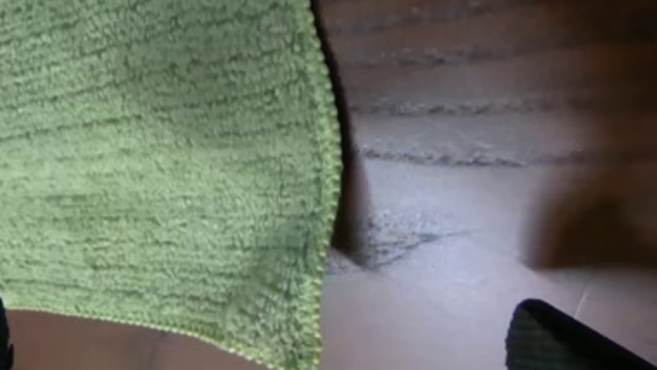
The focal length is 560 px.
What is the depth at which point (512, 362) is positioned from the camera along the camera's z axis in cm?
10.0

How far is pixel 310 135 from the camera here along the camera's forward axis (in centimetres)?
11.2

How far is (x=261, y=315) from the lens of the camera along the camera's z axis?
11.9cm

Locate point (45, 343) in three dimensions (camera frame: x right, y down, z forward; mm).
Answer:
(-95, 54, 182)

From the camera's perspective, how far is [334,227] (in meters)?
0.120

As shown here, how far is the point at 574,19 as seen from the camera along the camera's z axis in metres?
0.088

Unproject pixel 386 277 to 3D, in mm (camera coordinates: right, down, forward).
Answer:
(12, 19, 121)

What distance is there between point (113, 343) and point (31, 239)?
0.131ft

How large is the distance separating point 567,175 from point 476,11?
1.24 inches

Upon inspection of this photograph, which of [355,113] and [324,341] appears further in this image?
[324,341]

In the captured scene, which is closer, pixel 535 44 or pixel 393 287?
pixel 535 44

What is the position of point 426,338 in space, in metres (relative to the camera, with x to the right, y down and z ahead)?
(0.020, 0.032, 0.125)

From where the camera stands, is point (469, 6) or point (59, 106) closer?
point (469, 6)

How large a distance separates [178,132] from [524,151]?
71mm

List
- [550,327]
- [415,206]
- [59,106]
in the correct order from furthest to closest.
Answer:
[59,106] > [415,206] > [550,327]

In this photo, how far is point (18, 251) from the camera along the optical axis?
166mm

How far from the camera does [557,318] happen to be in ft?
0.292

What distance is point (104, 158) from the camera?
0.135 metres

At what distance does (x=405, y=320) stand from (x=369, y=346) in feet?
0.041

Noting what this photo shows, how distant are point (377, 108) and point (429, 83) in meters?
0.011

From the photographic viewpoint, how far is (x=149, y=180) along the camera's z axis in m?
0.134

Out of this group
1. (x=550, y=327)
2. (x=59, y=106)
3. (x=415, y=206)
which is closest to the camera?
(x=550, y=327)

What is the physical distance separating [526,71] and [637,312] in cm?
4.7
